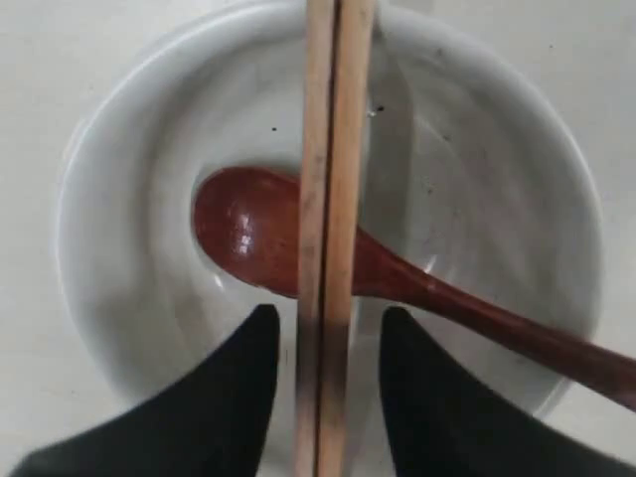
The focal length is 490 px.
The difference in camera distance, the spot at pixel (273, 118) minus the spot at pixel (132, 125), is 2.4 centimeters.
The difference in camera distance, the off-white bowl at (120, 199) minus the spot at pixel (340, 340), is 2.5 centimeters.
The difference in camera distance, the reddish-brown spoon at (239, 229) minus the spot at pixel (436, 439), is 7.1 centimeters.
